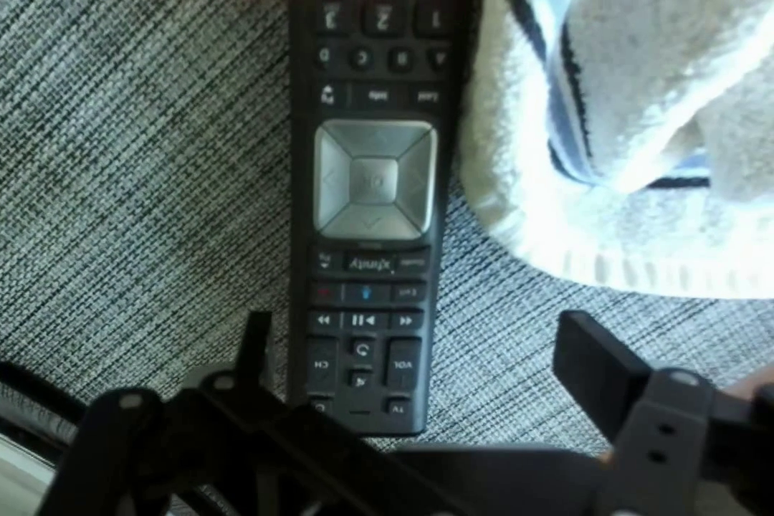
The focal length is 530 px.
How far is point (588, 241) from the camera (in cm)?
15.6
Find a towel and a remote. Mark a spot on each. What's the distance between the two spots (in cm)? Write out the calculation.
Towel: at (616, 147), depth ≈ 13.0 cm
Remote: at (377, 49), depth ≈ 13.3 cm
Gap across the image ≈ 6.4 cm
Depth gap = 13.3 − 13.0 = 0.3 cm
Straight-line distance = √(gap across the image² + depth gap²) = √(6.4² + 0.3²) = 6.4 cm
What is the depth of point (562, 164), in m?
0.148
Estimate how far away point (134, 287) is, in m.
0.191
